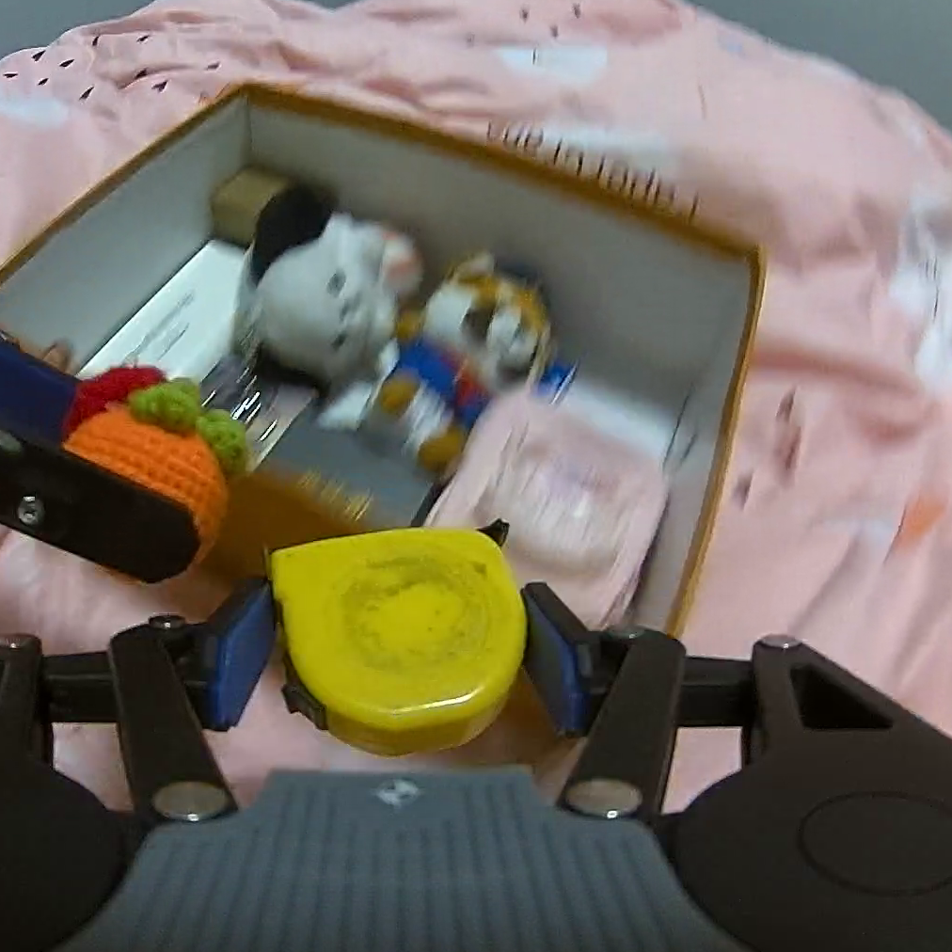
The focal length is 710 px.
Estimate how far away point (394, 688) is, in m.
0.114
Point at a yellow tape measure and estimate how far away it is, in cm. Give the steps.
Pixel: (401, 627)
Edges: (284, 662), (527, 621)
Span in the image = √((527 - 284)² + (662 - 621)²) = 246 px
Actual span ≈ 4.4 cm
Distance = focal length · actual span / span in the image = 710 · 4.4 / 246 = 12.7 cm
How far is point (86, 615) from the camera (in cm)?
28.0
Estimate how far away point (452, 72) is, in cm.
54.6
